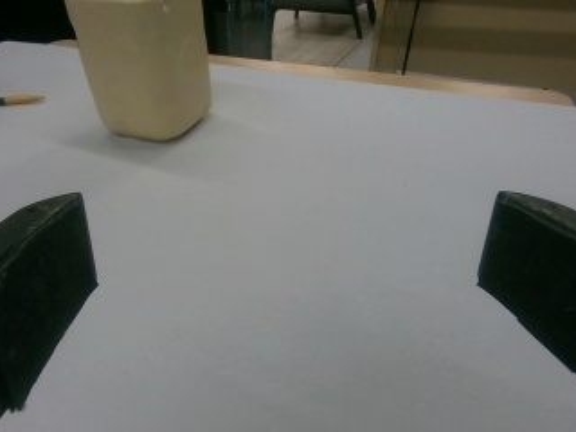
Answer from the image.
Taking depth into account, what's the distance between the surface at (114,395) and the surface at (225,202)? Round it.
0.14 metres

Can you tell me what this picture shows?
Two dark gripper jaws reach over a mostly empty pale tabletop, with a cream-coloured container towards the back left and part of a room beyond.

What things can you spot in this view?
Cream container, pointed orange-brown tip, table, dark gripper jaws, chair legs

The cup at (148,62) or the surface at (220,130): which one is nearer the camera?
the cup at (148,62)

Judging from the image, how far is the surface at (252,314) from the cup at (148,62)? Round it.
0.21 metres

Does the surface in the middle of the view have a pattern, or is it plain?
Plain, with no pattern

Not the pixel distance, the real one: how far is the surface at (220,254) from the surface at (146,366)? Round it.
0.07 metres

